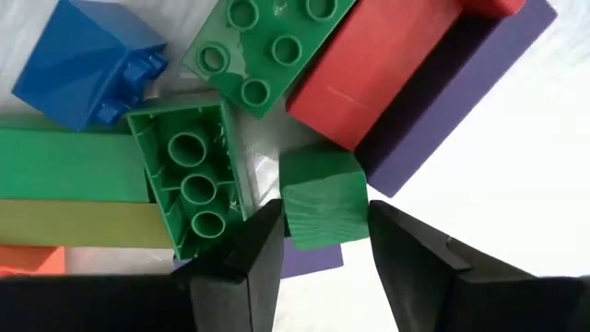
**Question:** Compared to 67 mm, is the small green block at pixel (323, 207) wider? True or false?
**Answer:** False

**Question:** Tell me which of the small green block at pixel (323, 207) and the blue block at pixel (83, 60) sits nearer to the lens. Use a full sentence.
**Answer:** Of the small green block at pixel (323, 207) and the blue block at pixel (83, 60), the one in front from the camera's view is the blue block.

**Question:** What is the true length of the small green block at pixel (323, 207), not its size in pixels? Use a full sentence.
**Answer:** In real life, the small green block at pixel (323, 207) is about 41 mm long.

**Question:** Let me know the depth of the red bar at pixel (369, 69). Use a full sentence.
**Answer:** The z-distance from the camera to the red bar at pixel (369, 69) is 99 mm.

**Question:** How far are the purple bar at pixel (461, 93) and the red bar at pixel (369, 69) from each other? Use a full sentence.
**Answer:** Measured point to point, the purple bar at pixel (461, 93) and the red bar at pixel (369, 69) are 31 mm apart.

